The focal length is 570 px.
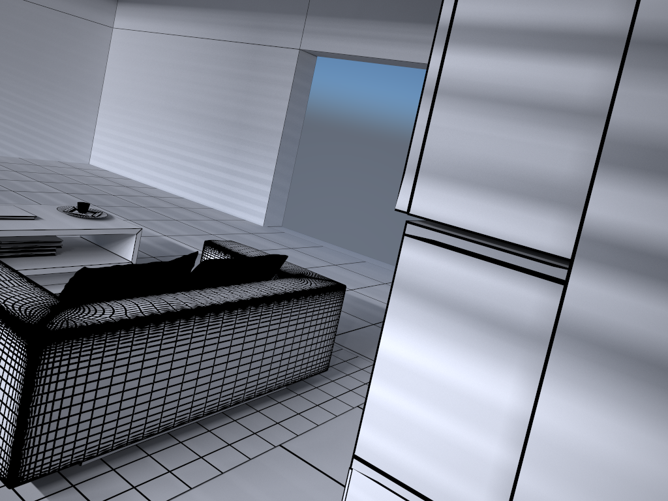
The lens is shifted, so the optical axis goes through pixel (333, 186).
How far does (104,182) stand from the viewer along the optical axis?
7.86 meters

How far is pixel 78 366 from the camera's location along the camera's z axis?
5.87ft

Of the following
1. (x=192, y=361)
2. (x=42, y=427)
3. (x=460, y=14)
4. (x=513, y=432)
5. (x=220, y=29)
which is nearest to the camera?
(x=513, y=432)

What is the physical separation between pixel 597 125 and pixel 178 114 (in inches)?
312

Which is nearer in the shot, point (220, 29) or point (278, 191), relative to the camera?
point (278, 191)

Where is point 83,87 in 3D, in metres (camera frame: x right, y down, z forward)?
(-3.92, -1.56, 9.00)

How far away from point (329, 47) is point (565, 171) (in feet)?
20.3

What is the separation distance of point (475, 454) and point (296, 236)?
6234 millimetres

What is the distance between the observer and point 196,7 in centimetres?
807

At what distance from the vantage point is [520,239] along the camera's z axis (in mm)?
789

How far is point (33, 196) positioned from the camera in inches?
239

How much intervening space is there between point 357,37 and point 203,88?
2517 mm

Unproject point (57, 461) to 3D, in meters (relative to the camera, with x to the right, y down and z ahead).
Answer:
(-0.87, 0.86, 1.81)

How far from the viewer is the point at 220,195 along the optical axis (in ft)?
25.0

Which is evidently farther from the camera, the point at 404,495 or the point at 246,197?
the point at 246,197

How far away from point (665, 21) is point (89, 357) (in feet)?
5.94

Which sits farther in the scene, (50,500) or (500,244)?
(50,500)

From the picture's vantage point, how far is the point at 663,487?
1.72ft

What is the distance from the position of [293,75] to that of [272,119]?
60 centimetres

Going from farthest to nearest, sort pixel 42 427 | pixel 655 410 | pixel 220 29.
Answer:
pixel 220 29 → pixel 42 427 → pixel 655 410

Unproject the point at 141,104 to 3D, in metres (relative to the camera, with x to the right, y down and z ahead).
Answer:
(-2.89, -1.24, 8.66)

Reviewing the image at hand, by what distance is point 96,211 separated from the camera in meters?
4.09

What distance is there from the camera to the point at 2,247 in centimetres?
346
